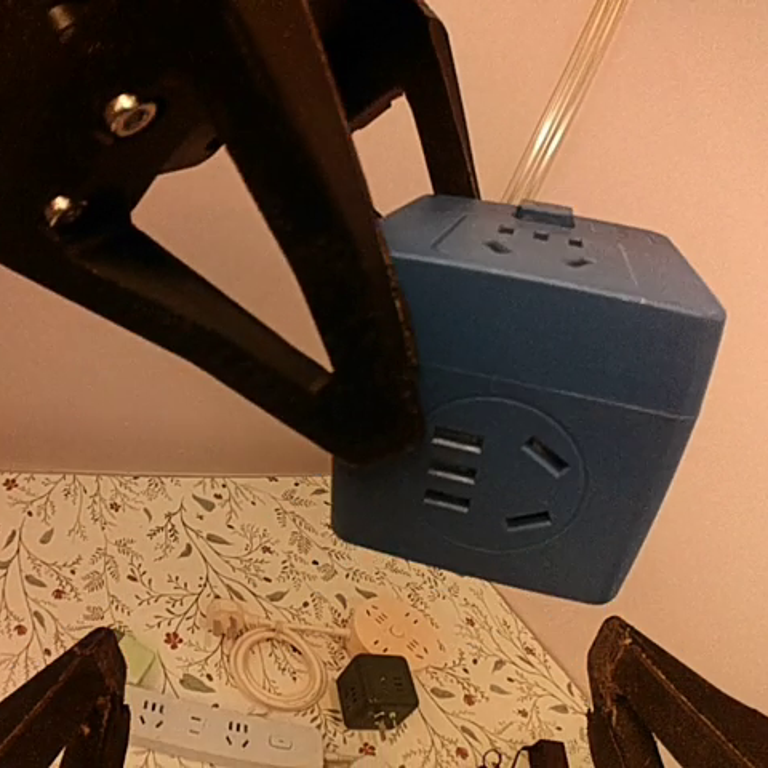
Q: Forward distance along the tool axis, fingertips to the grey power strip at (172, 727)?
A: 143 mm.
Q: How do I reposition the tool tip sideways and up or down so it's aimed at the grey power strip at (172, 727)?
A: Left 138 mm, then down 302 mm.
